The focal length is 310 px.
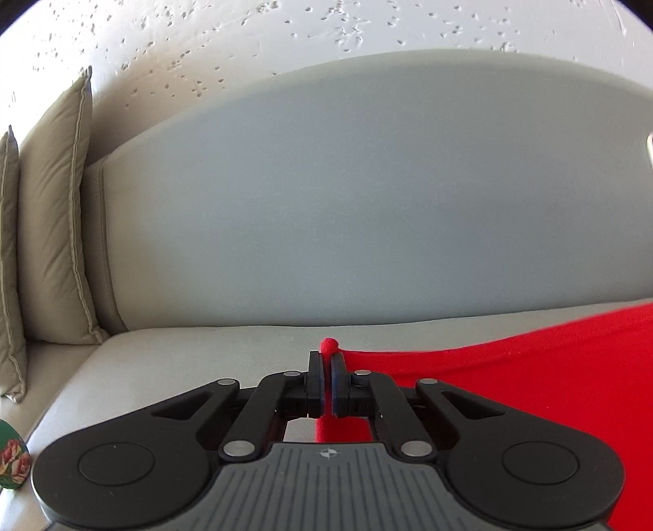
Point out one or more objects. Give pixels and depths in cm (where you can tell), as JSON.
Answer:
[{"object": "red garment", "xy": [530, 387]}, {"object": "sofa seat", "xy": [183, 367], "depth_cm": 25.8}]

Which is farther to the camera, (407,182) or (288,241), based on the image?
(288,241)

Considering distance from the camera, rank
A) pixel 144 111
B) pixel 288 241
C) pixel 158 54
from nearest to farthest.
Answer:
pixel 288 241 < pixel 158 54 < pixel 144 111

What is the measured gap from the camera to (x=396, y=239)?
26.9cm

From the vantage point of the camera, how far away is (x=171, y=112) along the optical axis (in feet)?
1.282

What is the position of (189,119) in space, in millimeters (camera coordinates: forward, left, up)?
(304, 174, 208)

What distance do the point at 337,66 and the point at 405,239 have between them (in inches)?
7.65

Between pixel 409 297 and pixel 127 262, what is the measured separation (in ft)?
1.268

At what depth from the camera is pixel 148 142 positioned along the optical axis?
328 mm

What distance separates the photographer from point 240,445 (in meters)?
0.061

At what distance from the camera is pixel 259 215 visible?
30.0 cm

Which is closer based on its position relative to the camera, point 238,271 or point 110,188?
point 238,271

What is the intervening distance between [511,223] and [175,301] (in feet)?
1.282

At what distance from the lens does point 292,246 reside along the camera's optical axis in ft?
0.974

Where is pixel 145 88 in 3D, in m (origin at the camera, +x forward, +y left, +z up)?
(0.367, 0.320, 0.344)

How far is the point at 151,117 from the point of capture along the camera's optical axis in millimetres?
397

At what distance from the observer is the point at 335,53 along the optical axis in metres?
0.314

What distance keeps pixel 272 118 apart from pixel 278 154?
0.042 meters
